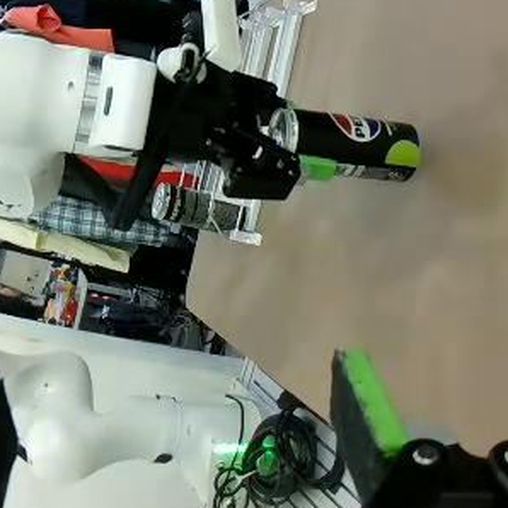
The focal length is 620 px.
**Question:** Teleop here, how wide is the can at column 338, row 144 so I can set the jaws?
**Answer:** 5.7 centimeters

